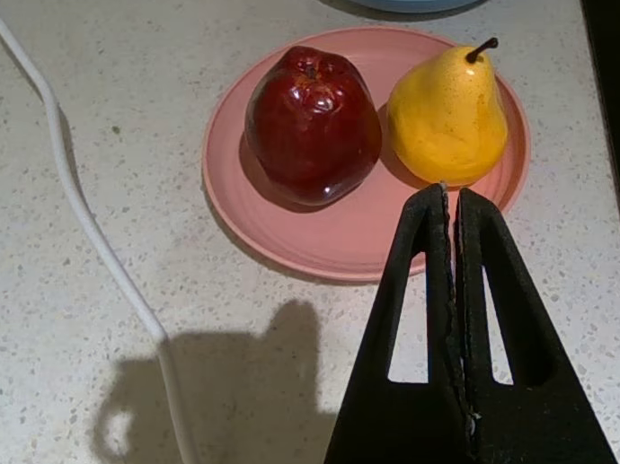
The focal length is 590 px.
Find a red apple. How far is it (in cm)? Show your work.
Position in the image: (311, 115)
Edges: (275, 64), (353, 187)
Span in the image = √((353 − 275)² + (187 − 64)²) = 146 px
Actual span ≈ 7.6 cm
Distance = focal length × actual span / span in the image = 590 × 7.6 / 146 = 30.7 cm
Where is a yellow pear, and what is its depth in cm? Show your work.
Position in the image: (447, 115)
Edges: (439, 55), (454, 185)
Span in the image = √((454 − 439)² + (185 − 55)²) = 131 px
Actual span ≈ 7.4 cm
Distance = focal length × actual span / span in the image = 590 × 7.4 / 131 = 33.3 cm
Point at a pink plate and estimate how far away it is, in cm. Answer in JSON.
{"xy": [327, 242], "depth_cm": 33.5}
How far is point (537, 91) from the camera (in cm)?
41.6
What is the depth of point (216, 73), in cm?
41.7
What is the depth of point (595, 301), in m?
0.327
